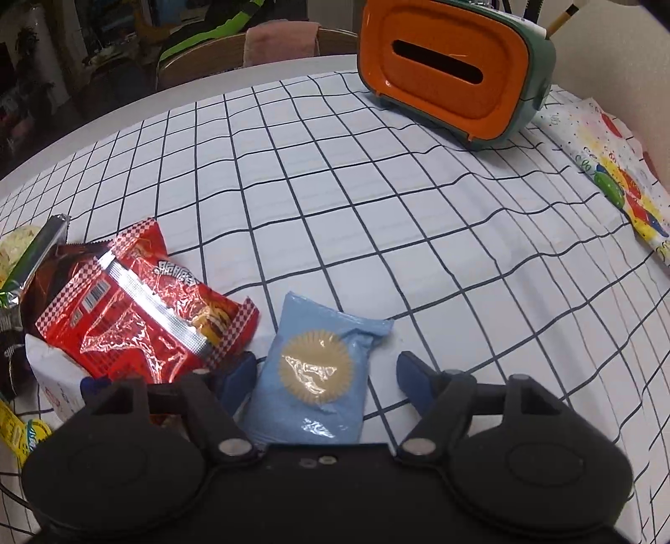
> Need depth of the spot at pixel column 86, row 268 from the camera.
Roughly 14.3 cm
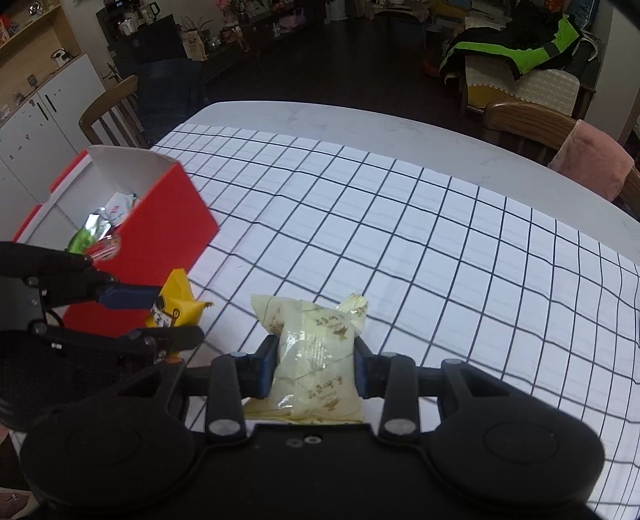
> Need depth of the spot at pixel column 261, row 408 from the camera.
Roughly 11.2 cm
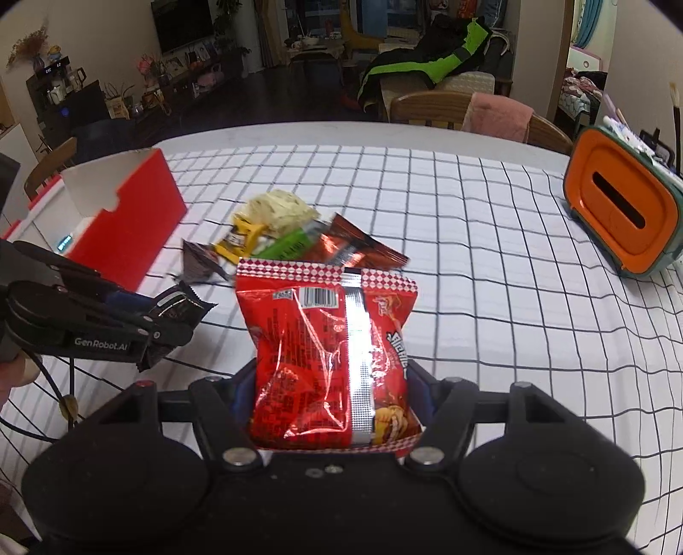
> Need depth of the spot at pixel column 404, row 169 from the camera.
Roughly 43.5 cm
